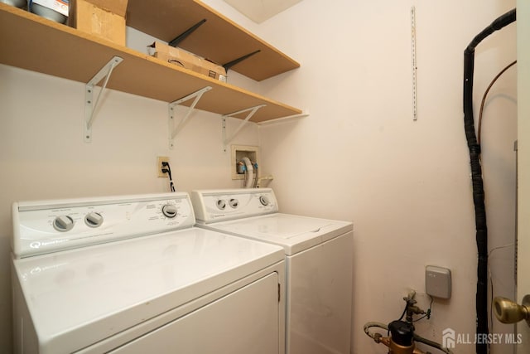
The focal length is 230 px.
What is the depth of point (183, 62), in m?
1.146
